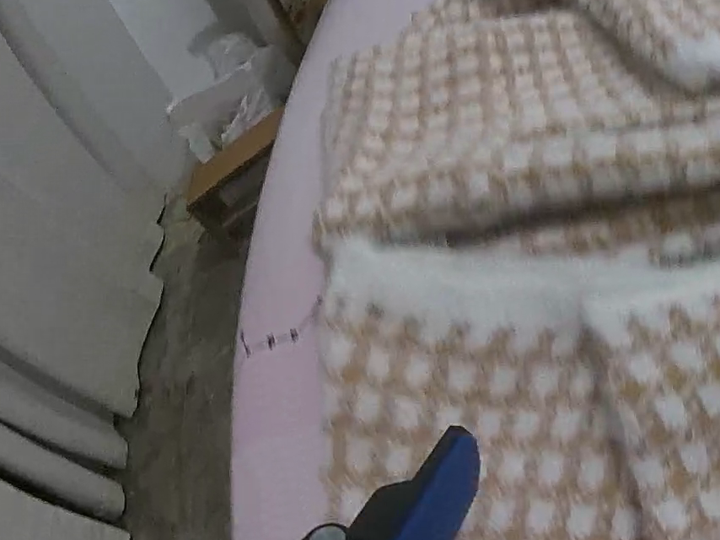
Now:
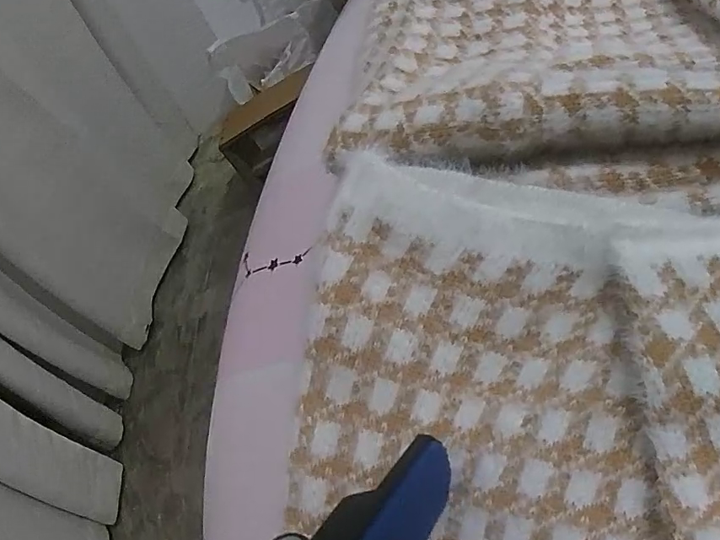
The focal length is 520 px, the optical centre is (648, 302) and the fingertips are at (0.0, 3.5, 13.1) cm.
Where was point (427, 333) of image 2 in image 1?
[430, 399]
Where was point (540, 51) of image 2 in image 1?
[496, 120]
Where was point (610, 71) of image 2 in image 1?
[564, 140]
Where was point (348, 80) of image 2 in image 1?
[318, 156]
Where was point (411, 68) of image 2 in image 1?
[379, 148]
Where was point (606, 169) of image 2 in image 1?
[570, 230]
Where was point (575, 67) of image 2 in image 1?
[531, 137]
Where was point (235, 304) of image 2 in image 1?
[239, 379]
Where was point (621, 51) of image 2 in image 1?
[572, 113]
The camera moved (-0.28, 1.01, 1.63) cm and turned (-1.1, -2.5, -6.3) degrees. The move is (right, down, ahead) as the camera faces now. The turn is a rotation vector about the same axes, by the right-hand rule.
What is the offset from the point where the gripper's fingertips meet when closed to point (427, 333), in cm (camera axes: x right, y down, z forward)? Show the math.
In image 1: (430, 399)
Lens distortion: too large to triangulate
Estimated depth ≈ 11.9 cm
Right of the camera ≈ -5.4 cm
Down from the camera ≈ 0.7 cm
From the fingertips = (right, down, depth) − fingertips = (-5.4, 0.7, 11.9) − (0.0, 3.5, 13.1) = (-5.4, -2.8, -1.2) cm
Would closing now pinch that exact spot? no
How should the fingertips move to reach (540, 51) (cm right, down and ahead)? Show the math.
In image 1: (496, 120)
Lens distortion: too large to triangulate
Estimated depth ≈ 15.5 cm
Right of the camera ≈ -3.6 cm
Down from the camera ≈ -8.3 cm
From the fingertips = (right, down, depth) − fingertips = (-3.6, -8.3, 15.5) − (0.0, 3.5, 13.1) = (-3.6, -11.8, 2.4) cm
Would closing now pinch that exact spot? no
